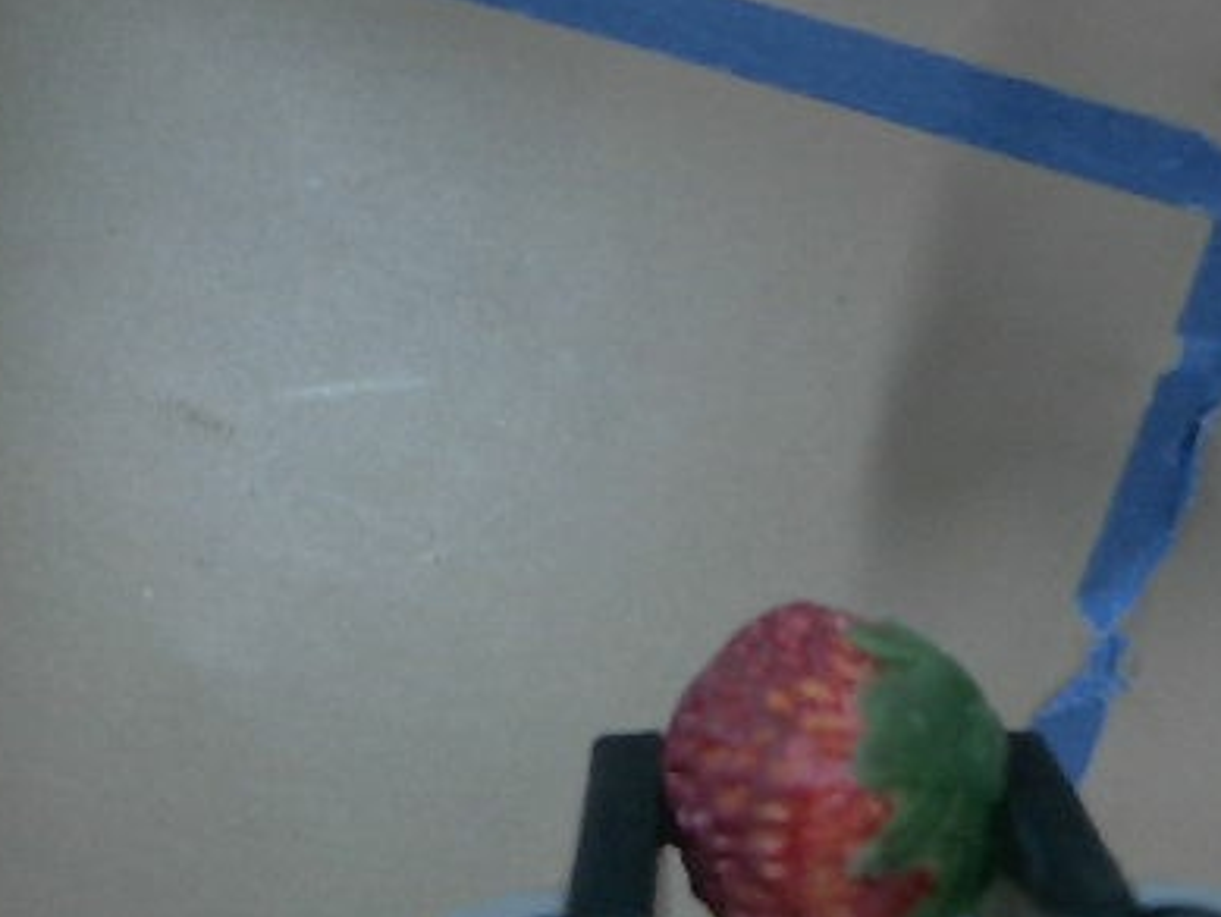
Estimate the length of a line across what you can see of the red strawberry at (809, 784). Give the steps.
Actual size ≈ 3.1 cm
Edges: (662, 760), (990, 814)
Size in the image = √((990 - 662)² + (814 - 760)²) = 332 px
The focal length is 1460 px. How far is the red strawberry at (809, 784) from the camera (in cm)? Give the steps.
Depth = focal length · actual size / size in the image = 1460 · 3.1 / 332 = 13.6 cm
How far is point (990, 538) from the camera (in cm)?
19.6
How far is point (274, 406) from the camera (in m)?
0.20
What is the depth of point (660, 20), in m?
0.19
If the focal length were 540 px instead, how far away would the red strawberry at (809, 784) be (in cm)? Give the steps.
Depth = focal length · actual size / size in the image = 540 · 3.1 / 332 = 5.0 cm
